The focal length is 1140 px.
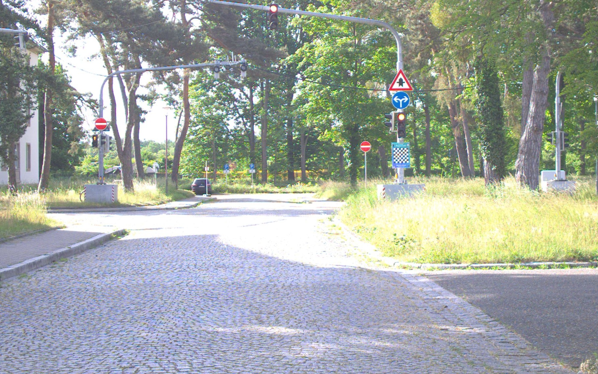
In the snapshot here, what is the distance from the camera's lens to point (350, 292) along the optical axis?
14.6m

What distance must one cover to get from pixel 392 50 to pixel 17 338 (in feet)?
195

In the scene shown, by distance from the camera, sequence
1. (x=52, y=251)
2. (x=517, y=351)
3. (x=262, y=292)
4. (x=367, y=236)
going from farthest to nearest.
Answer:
1. (x=367, y=236)
2. (x=52, y=251)
3. (x=262, y=292)
4. (x=517, y=351)

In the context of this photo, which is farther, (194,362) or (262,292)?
(262,292)

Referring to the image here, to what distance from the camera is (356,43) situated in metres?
66.6

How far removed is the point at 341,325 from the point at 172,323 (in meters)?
1.70

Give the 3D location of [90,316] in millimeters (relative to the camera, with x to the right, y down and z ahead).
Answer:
(-2223, 1368, 12143)

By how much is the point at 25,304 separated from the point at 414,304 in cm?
466

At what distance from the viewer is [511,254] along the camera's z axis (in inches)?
742

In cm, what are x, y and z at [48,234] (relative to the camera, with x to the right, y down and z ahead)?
(-586, 111, 2662)

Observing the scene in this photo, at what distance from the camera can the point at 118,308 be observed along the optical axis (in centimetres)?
1289

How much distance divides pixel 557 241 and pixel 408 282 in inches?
169

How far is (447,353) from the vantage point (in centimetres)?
1000

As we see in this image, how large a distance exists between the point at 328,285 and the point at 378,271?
282 centimetres

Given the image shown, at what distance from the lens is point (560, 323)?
1160cm

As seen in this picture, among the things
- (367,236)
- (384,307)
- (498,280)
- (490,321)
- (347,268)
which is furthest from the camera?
(367,236)

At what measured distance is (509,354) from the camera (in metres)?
10.1

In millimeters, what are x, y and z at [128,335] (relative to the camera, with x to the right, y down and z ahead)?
(-1586, 1377, 10634)

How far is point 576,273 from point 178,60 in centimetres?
4189

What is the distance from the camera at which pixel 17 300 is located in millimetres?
14028

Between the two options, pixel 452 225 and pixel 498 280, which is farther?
pixel 452 225

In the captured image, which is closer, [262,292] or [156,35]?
[262,292]

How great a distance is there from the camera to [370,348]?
10023mm
